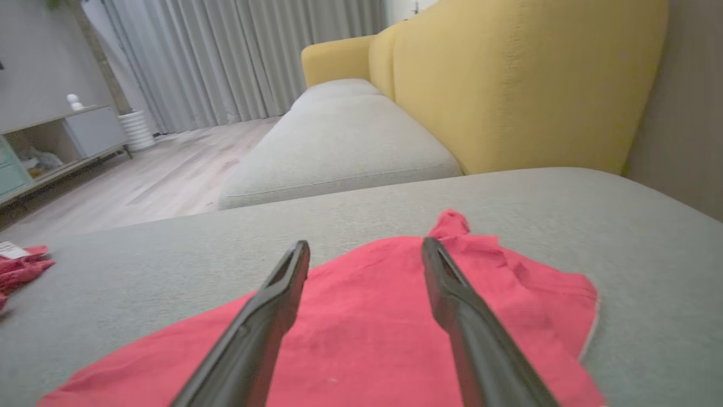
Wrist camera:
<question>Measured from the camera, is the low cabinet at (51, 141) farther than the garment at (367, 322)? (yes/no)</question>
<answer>Yes.</answer>
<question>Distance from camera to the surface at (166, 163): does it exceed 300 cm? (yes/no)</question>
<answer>No.</answer>
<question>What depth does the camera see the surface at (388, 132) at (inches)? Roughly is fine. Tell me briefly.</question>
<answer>Along the camera's viewing axis, the surface at (388, 132) is 30 in out.</answer>
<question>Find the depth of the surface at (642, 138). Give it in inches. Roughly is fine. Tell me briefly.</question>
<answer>The camera is separated from the surface at (642, 138) by 20 in.</answer>
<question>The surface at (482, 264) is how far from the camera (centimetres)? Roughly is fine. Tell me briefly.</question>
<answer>Looking through the camera, the surface at (482, 264) is about 21 cm away.</answer>
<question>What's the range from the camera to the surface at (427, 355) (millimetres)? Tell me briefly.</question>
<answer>The camera sees the surface at (427, 355) at a depth of 168 mm.</answer>
